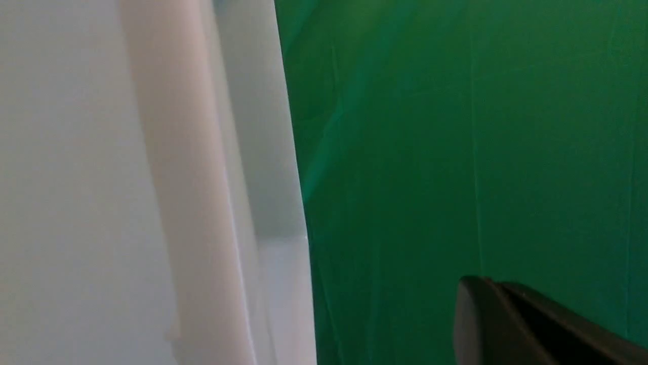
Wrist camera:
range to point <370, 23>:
56.6 centimetres.
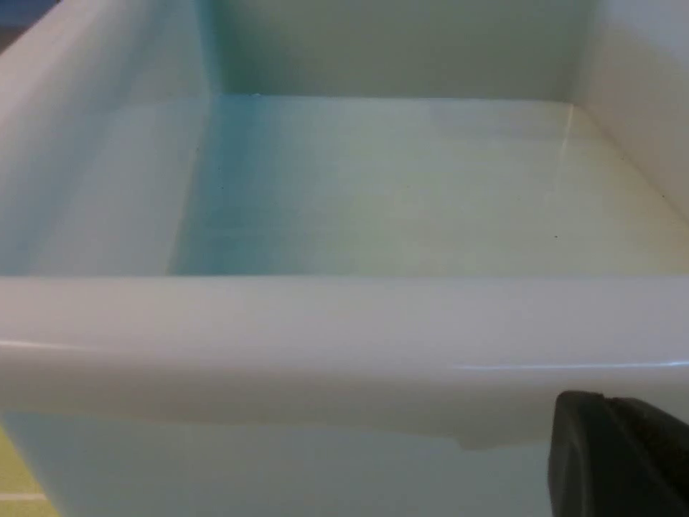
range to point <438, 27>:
54.8 centimetres.
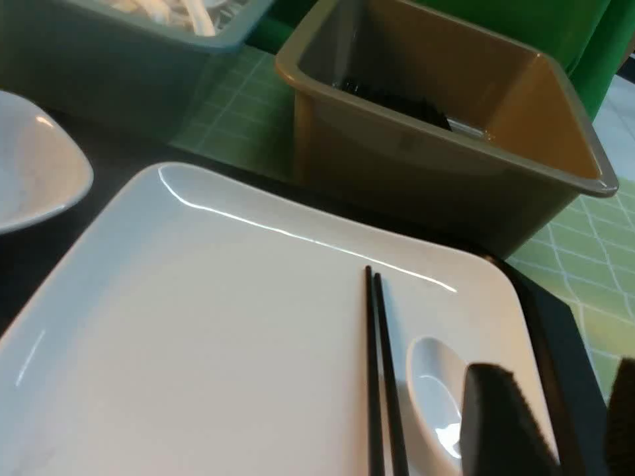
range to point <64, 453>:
23.2 centimetres.
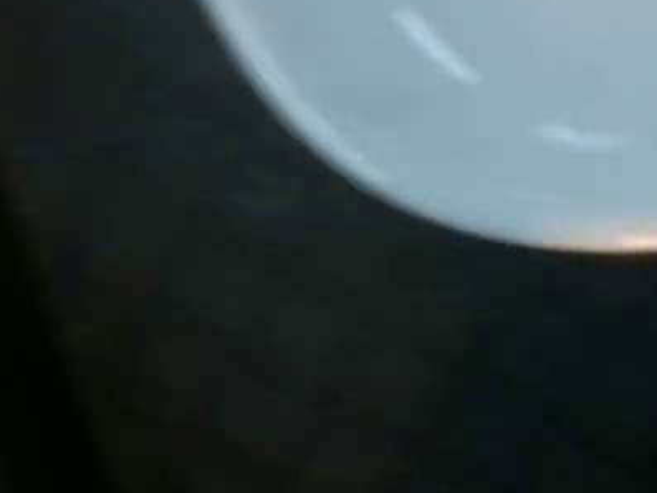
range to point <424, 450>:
14.7 centimetres.
